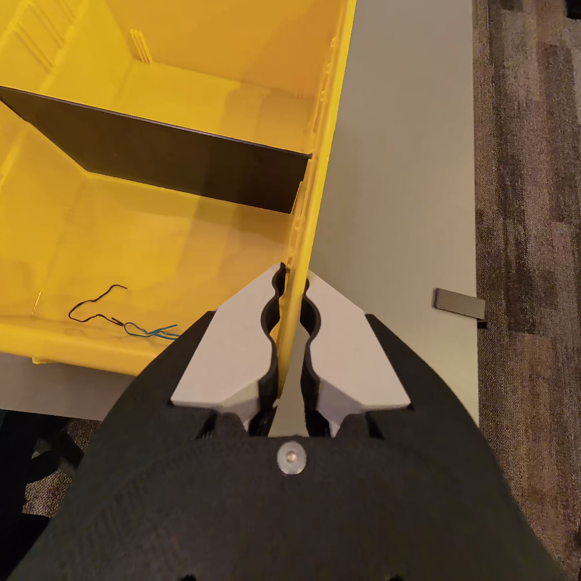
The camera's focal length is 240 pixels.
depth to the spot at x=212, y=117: 23.4 centimeters
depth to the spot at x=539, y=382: 90.8 centimeters
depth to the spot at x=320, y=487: 4.5 centimeters
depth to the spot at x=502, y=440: 86.0 centimeters
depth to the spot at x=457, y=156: 25.0 centimeters
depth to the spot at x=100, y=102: 21.4 centimeters
